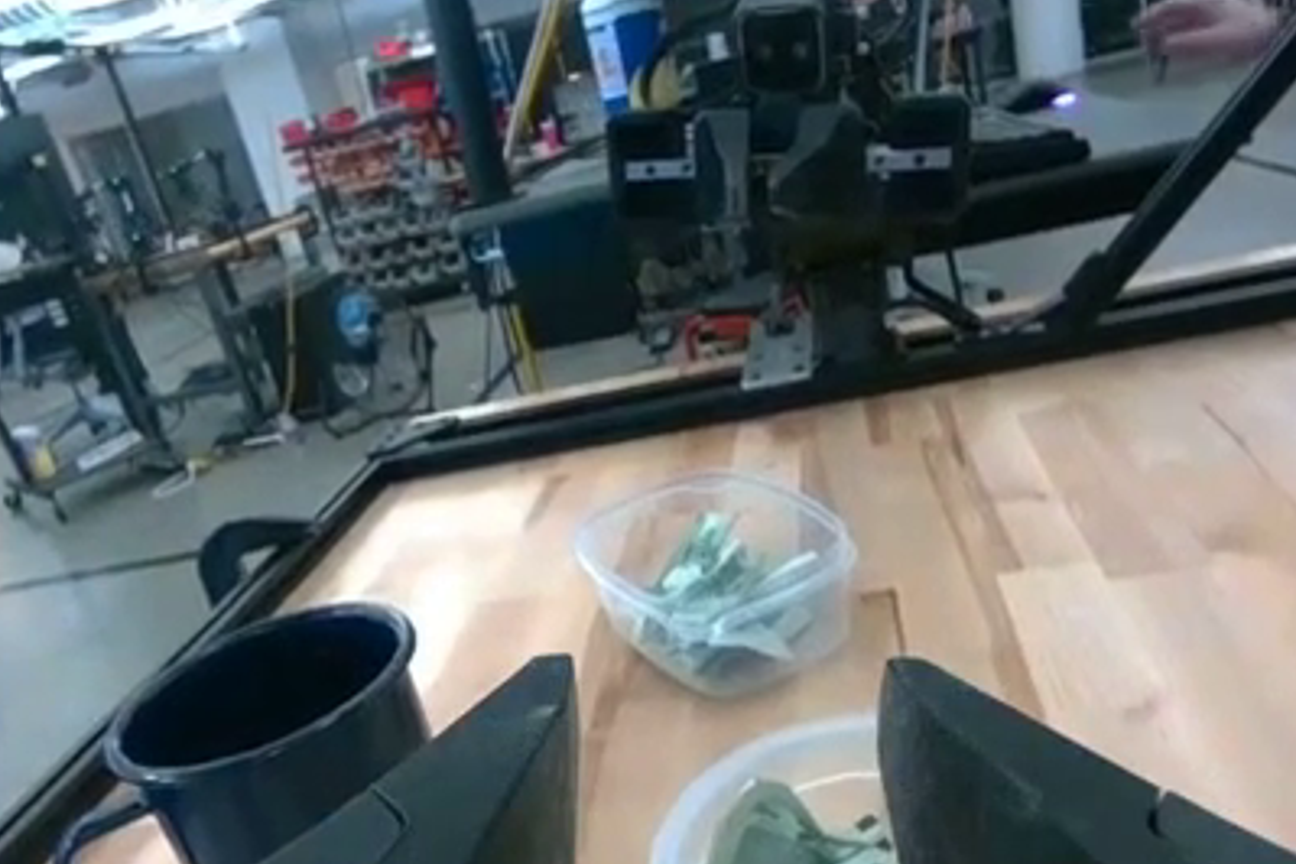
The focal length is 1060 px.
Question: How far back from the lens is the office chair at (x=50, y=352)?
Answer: 3459 millimetres.

